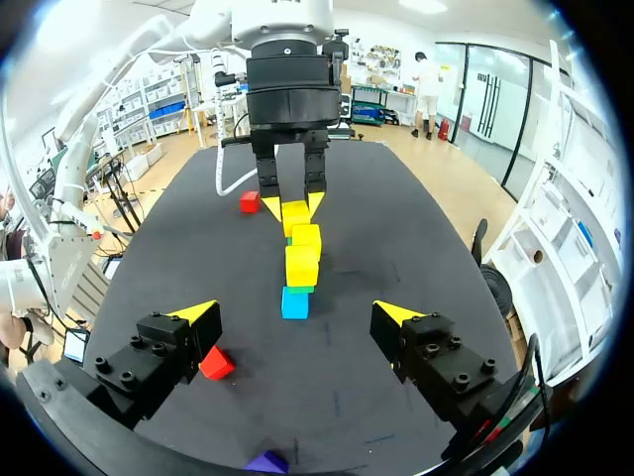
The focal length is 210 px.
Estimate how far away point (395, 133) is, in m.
3.204
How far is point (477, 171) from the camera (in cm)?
240.8
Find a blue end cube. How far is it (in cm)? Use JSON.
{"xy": [294, 302], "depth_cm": 22.9}
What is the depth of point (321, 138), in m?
0.192
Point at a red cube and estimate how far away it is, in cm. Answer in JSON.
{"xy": [216, 364], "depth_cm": 16.9}
